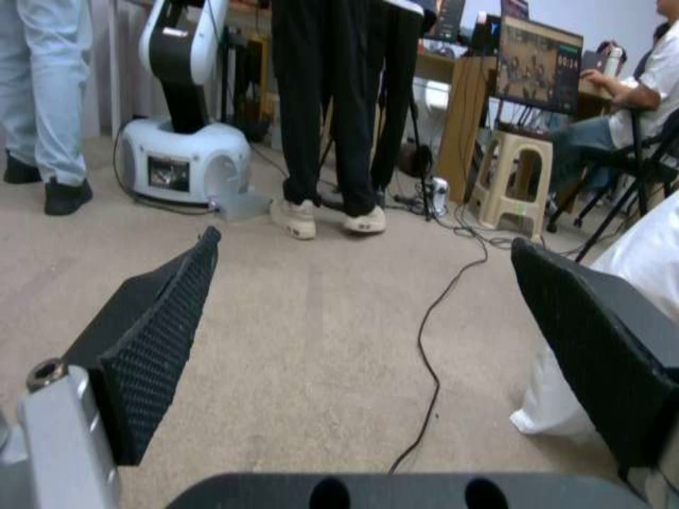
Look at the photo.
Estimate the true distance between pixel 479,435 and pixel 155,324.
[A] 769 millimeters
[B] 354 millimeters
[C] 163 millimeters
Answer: A
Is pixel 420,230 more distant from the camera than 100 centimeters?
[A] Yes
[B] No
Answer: A
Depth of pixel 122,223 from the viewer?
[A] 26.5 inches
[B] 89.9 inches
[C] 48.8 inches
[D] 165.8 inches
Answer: C
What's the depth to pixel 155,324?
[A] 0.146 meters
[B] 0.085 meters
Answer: B
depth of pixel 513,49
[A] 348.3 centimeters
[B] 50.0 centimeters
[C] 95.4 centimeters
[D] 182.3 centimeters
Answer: D
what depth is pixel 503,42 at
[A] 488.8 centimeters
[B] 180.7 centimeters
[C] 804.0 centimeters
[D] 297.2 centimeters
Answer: B
